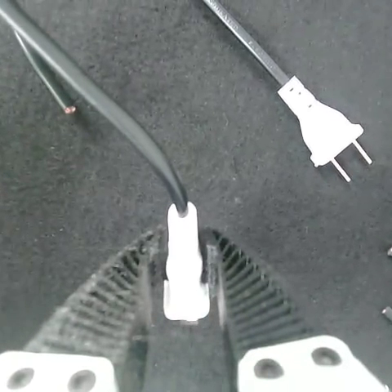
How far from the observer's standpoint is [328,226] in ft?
0.56

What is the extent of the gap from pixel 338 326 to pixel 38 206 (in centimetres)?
14.9

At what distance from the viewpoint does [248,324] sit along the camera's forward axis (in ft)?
0.29

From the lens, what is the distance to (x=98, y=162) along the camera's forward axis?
0.566 ft

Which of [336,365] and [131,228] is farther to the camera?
[131,228]

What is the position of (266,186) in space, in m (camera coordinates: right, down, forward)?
(0.032, -0.004, 0.170)

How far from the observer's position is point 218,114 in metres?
0.17

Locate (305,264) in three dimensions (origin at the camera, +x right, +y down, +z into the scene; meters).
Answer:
(0.051, 0.032, 0.171)

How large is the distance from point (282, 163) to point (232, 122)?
0.03 meters

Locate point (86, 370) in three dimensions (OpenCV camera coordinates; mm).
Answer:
(-22, 35, 75)

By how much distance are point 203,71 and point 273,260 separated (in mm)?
93

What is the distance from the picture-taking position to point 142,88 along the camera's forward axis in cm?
17.0

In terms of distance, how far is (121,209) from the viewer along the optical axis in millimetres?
173

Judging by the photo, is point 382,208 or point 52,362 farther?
point 382,208

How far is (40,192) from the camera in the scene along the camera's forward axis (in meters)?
0.17

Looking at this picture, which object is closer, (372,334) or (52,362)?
(52,362)

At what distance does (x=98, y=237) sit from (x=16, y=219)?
0.04m

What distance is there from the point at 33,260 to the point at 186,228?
0.10 meters

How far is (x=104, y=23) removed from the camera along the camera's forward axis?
6.68 inches

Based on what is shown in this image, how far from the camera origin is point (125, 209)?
0.17 metres

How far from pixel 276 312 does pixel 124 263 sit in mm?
45
